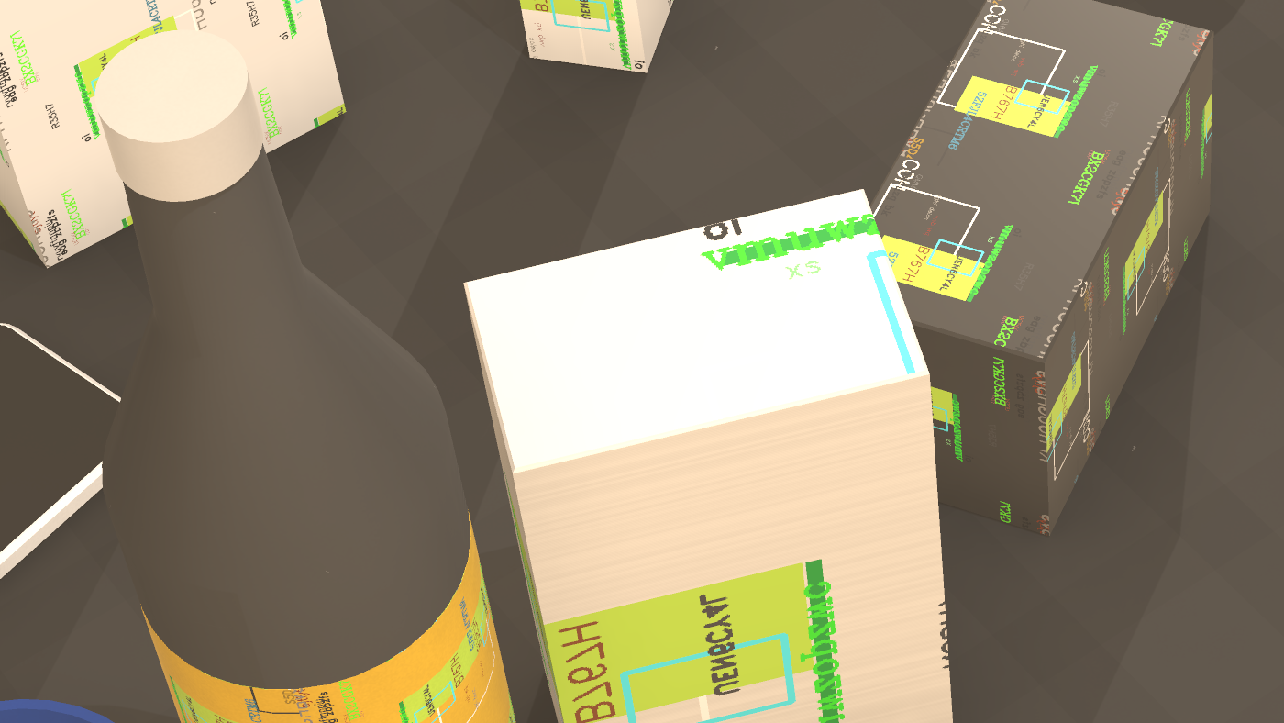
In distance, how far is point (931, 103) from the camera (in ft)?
3.36

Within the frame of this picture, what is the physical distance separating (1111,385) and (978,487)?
0.05m

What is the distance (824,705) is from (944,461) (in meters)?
0.10

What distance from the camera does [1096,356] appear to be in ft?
3.32

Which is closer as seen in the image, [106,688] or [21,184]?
[106,688]

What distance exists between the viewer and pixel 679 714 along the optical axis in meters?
0.94

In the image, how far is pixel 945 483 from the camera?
1.02 meters

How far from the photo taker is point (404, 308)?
109.5 cm

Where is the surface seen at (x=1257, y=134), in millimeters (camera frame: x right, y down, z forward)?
(179, -66, 1104)

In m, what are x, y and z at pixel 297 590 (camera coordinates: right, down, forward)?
(-0.073, 0.048, 0.802)

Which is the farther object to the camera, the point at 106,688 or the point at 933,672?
the point at 106,688

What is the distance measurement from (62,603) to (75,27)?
161mm

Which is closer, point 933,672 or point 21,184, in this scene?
point 933,672

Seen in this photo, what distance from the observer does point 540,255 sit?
1102mm

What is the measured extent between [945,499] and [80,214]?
271 millimetres

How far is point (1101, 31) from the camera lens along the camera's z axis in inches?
40.68

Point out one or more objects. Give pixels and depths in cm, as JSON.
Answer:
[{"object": "box", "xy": [724, 474], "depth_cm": 86.8}]

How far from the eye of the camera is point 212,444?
786mm
